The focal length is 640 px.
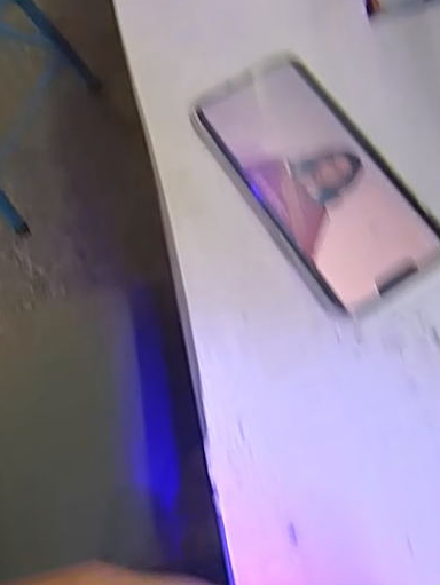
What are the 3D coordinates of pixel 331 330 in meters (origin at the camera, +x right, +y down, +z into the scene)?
(0.060, 0.018, 0.349)

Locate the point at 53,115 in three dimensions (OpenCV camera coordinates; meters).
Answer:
(-0.304, -0.326, 1.135)

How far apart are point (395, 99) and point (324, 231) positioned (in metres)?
0.102

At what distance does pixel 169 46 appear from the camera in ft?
1.305

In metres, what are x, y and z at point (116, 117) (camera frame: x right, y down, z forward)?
(-0.184, -0.313, 1.105)

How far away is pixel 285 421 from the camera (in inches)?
13.53

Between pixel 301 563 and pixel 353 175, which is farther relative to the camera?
pixel 353 175

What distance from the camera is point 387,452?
0.338 meters

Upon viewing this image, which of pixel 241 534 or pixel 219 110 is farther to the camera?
pixel 219 110

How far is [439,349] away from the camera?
348 millimetres

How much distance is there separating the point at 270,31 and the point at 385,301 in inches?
7.58

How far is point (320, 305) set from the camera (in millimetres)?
352

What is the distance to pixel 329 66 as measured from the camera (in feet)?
1.285

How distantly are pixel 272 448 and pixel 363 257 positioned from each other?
111 millimetres

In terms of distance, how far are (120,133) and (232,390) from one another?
2.773 ft

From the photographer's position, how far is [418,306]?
0.352 metres

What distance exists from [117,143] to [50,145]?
0.129 meters

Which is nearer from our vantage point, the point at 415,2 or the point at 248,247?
the point at 248,247

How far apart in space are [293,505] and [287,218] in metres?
0.147

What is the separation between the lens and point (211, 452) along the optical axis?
0.344 m

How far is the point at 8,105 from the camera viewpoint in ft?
4.059
